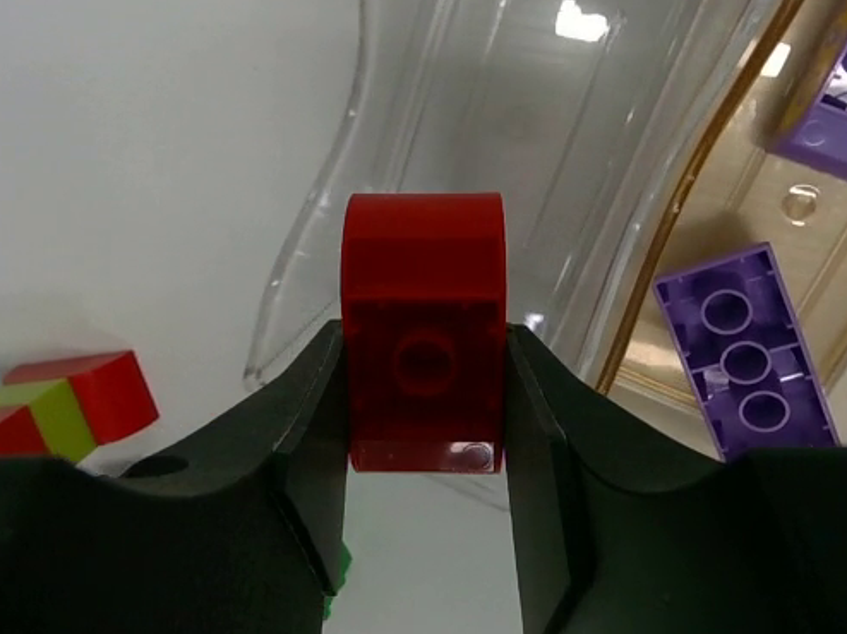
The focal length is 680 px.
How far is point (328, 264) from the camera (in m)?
0.232
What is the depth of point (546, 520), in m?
0.087
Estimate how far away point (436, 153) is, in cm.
21.0
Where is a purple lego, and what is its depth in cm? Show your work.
Position in the image: (729, 314)
Edges: (691, 381), (802, 341)
Apparent span = √((802 - 691)² + (381 - 341)²) = 118 px
True span ≈ 3.1 cm
Distance = focal length × true span / apparent span = 680 × 3.1 / 118 = 17.9 cm
